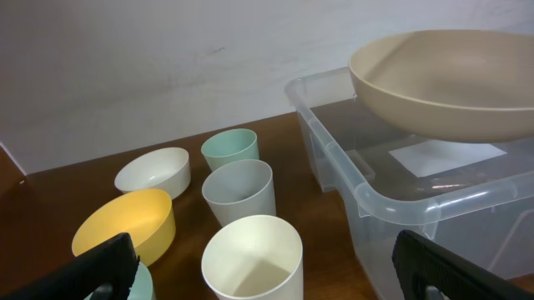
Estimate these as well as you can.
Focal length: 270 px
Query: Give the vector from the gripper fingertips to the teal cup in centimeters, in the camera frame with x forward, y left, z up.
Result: (30.4, 5.4, 4.0)
